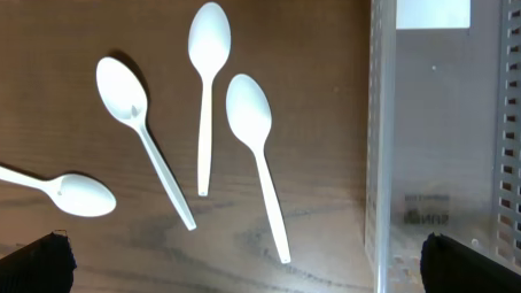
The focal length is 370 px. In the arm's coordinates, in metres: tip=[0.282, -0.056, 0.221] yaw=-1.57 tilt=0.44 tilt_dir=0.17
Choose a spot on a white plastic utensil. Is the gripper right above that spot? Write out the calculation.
White plastic utensil: at (210, 38)
Spot straight below the gripper: (262, 157)
Offset right in the picture ≈ -0.046 m
Offset up in the picture ≈ 0.102 m
Picture right, in the arm's axes = (cos(yaw), sin(yaw)) = (cos(-1.57), sin(-1.57)) = (0.001, -1.000)
Picture up, in the arm's axes = (-sin(yaw), cos(yaw)) = (1.000, 0.001)
Move = offset right × picture right + offset up × picture up = -0.046 × (0.001, -1.000) + 0.102 × (1.000, 0.001) = (0.102, 0.046) m
New position = tip + move = (0.282, -0.056) + (0.102, 0.046) = (0.384, -0.010) m
Length of the move = √(0.102² + 0.046²) = 0.112 m
Lined up (within 0.02 m)? 0.112 ≥ 0.02, so no
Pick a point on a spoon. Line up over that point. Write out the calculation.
Spoon: at (248, 109)
Spot straight below the gripper: (262, 157)
Offset right in the picture ≈ -0.013 m
Offset up in the picture ≈ 0.042 m
Picture right, in the arm's axes = (cos(yaw), sin(yaw)) = (cos(-1.57), sin(-1.57)) = (0.001, -1.000)
Picture up, in the arm's axes = (-sin(yaw), cos(yaw)) = (1.000, 0.001)
Move = offset right × picture right + offset up × picture up = -0.013 × (0.001, -1.000) + 0.042 × (1.000, 0.001) = (0.042, 0.013) m
New position = tip + move = (0.282, -0.056) + (0.042, 0.013) = (0.324, -0.043) m
Length of the move = √(0.042² + 0.013²) = 0.044 m
Lined up before moving (within 0.02 m)? 0.044 ≥ 0.02, so no
